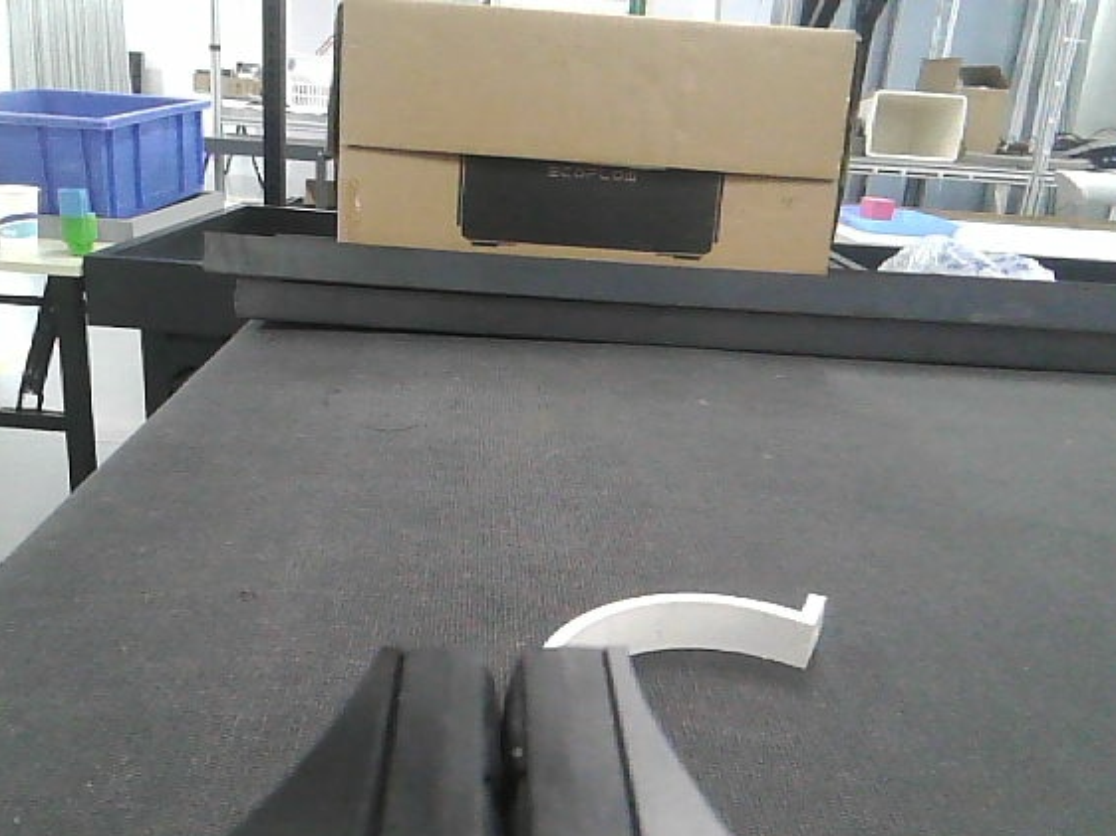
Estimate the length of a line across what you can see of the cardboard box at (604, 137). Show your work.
True size: about 44.7 cm
Endpoints: (340, 119), (841, 154)
Apparent size = sqrt((841 - 340)^2 + (154 - 119)^2) = 502 px
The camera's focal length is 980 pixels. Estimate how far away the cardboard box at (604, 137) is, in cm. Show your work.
Depth = focal length * true size / apparent size = 980 * 44.7 / 502 = 87.3 cm
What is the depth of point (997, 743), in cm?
37.4
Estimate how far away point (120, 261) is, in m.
1.23
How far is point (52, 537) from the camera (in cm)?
49.6
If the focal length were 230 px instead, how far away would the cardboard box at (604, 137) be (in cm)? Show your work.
Depth = focal length * true size / apparent size = 230 * 44.7 / 502 = 20.5 cm
